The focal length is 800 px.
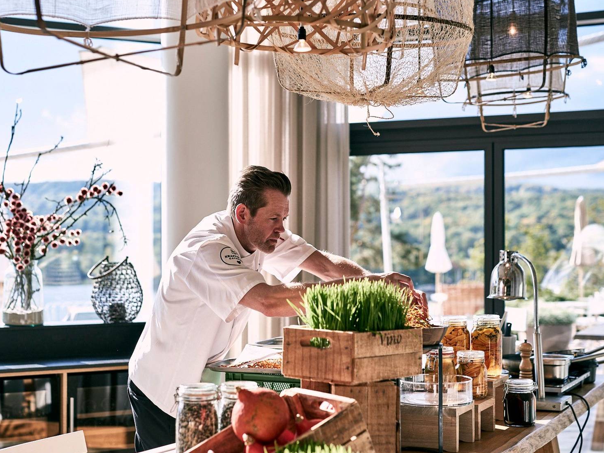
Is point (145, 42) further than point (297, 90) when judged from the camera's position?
Yes

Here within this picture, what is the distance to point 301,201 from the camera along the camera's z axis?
455 centimetres

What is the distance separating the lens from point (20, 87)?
171 inches

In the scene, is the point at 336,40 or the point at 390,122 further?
the point at 390,122

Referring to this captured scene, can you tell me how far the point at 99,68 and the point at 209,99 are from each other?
676mm

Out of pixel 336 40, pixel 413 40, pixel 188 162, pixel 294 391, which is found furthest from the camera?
pixel 188 162

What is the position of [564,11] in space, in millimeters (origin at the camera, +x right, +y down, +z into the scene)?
(913, -749, 2800)

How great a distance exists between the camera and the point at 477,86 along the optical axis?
3247 millimetres

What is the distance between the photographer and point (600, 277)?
4431 millimetres

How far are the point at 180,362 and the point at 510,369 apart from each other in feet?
3.52

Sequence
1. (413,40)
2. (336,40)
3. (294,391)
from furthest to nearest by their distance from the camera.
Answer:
1. (413,40)
2. (336,40)
3. (294,391)

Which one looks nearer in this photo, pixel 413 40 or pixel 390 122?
pixel 413 40

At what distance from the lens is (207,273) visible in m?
2.35

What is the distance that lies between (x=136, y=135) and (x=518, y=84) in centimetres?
228

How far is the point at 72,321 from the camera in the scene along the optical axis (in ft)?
13.4

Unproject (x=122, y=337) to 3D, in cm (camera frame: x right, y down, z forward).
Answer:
(-93, 58, 408)

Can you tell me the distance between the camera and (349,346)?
1497 millimetres

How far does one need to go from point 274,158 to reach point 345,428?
10.4ft

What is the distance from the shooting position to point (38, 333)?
153 inches

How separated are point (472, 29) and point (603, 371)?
2.95 m

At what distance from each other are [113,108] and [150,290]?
1.09 metres

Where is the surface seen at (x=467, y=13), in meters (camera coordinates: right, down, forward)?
(0.42, -0.55, 2.05)

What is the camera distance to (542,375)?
2483 mm
